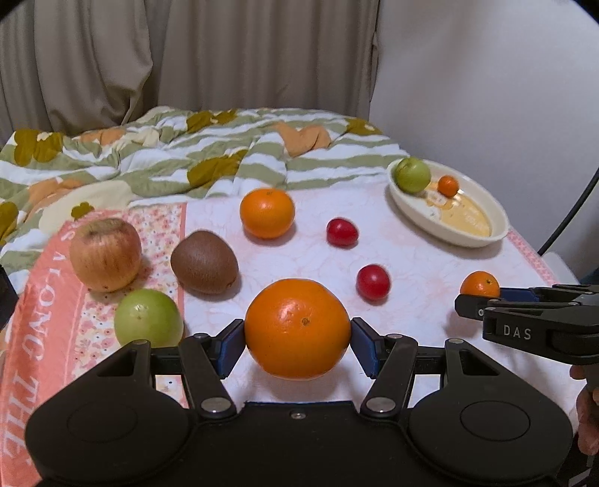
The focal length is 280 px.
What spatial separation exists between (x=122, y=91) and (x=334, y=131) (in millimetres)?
954

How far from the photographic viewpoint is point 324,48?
44.70 inches

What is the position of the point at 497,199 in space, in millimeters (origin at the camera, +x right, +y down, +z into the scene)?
(672, -208, 756)

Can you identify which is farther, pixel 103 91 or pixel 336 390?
pixel 103 91

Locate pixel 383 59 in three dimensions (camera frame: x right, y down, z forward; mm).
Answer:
(418, -1001, 1072)

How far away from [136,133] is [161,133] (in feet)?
0.361

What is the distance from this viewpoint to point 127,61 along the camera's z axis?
78.2 centimetres

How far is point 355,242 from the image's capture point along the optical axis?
303 millimetres

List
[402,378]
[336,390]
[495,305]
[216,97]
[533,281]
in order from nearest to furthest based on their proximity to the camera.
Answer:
[402,378] < [495,305] < [336,390] < [533,281] < [216,97]

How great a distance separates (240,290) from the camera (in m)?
0.245

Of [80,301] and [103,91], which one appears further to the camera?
[103,91]

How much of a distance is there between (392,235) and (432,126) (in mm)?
925

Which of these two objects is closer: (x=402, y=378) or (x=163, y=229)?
(x=402, y=378)

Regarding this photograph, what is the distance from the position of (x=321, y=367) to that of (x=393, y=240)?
0.730 feet

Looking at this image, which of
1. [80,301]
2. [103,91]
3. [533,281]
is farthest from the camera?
[103,91]

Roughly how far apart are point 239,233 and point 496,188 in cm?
88.7

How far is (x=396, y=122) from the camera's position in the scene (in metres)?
1.151

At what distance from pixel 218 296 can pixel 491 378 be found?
0.215 meters

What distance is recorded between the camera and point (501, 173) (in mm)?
713

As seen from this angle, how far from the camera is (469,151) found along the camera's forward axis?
0.819m

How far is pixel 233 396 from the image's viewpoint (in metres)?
0.178

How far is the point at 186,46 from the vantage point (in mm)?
916

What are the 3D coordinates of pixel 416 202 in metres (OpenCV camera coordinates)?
(0.167, -0.084, 0.370)
